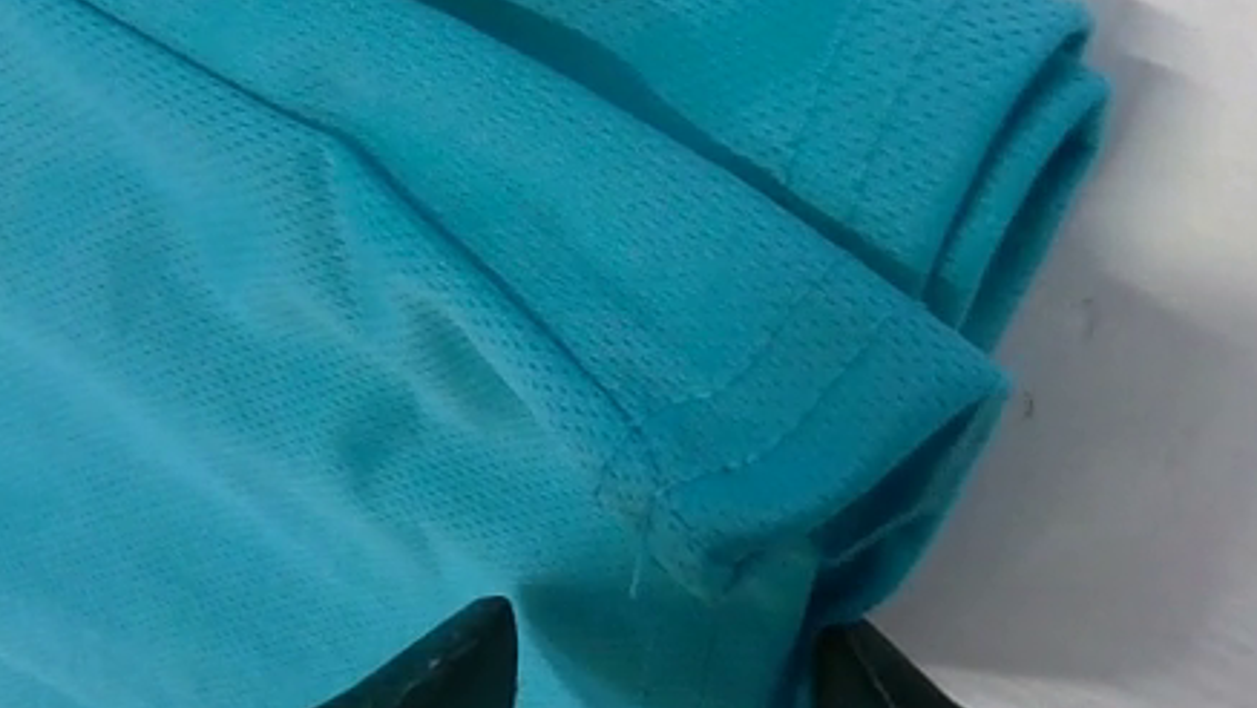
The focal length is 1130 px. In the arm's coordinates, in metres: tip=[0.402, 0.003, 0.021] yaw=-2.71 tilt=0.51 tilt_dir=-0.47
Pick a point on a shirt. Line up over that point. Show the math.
Shirt: at (280, 320)
Going straight down, the gripper lands at: (660, 629)
Offset right in the picture ~ -0.048 m
Offset up in the picture ~ 0.039 m
Picture right, in the arm's axes = (cos(yaw), sin(yaw)) = (cos(-2.71), sin(-2.71)) = (-0.908, -0.418)
Picture up, in the arm's axes = (-sin(yaw), cos(yaw)) = (0.418, -0.908)
Move = offset right * picture right + offset up * picture up = -0.048 * (-0.908, -0.418) + 0.039 * (0.418, -0.908) = (0.060, -0.015) m
New position = tip + move = (0.402, 0.003) + (0.060, -0.015) = (0.462, -0.012) m
Length of the move = sqrt(0.060**2 + (-0.015)**2) = 0.062 m
Lined up before the move (within 0.02 m)? 0.062 >= 0.02, so no
